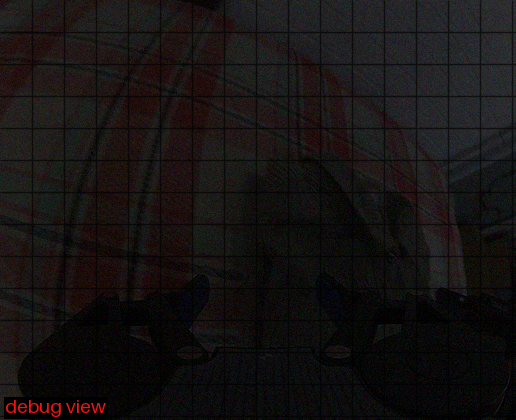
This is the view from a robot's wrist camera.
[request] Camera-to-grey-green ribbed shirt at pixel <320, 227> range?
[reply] About 19.3 cm
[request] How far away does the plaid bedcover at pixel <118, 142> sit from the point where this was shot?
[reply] About 17.8 cm
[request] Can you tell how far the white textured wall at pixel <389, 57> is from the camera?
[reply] About 39.3 cm
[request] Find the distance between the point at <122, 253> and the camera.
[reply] About 15.5 cm
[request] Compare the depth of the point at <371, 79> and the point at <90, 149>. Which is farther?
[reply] The point at <371, 79>
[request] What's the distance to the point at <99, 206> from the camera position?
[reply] About 15.6 cm
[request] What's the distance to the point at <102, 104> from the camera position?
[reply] About 17.9 cm
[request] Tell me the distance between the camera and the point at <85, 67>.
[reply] About 17.8 cm
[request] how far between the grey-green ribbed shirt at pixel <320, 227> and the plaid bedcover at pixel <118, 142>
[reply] About 17.6 cm
